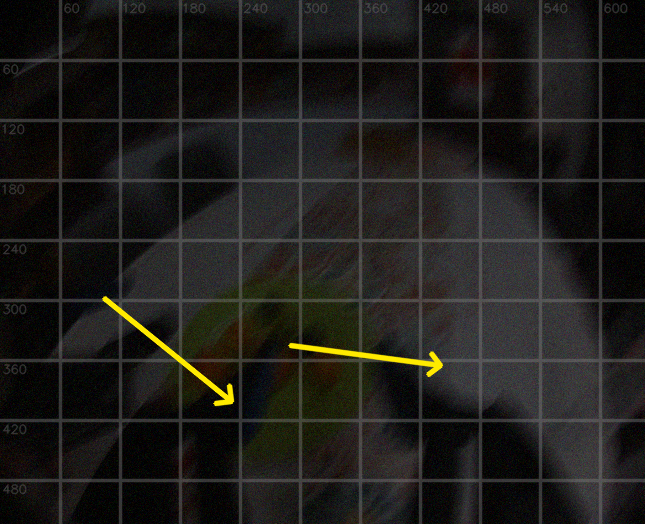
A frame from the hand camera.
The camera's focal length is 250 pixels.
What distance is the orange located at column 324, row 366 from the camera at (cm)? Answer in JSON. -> {"value_cm": 21}
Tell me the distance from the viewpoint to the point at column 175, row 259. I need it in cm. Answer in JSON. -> {"value_cm": 41}
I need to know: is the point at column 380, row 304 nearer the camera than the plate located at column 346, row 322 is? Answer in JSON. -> {"value": false}
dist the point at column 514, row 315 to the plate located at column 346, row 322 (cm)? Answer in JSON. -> {"value_cm": 24}
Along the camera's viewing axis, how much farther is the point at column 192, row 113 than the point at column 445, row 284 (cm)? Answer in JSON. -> {"value_cm": 82}
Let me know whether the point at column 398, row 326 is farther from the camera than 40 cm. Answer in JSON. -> {"value": false}
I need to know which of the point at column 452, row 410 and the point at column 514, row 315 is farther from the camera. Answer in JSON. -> {"value": "point at column 514, row 315"}
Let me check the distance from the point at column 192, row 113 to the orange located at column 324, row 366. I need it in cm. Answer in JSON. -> {"value_cm": 167}
